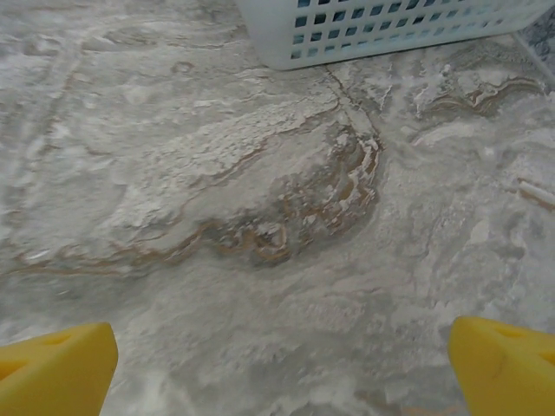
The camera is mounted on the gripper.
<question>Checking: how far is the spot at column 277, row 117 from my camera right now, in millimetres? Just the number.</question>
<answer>209</answer>
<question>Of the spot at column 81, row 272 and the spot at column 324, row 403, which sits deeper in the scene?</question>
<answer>spot at column 81, row 272</answer>
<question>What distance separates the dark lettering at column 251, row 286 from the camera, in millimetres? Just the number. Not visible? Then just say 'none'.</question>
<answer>none</answer>
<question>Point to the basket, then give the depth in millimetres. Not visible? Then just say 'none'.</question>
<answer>column 389, row 30, 199 mm</answer>
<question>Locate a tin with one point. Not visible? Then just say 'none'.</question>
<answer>none</answer>
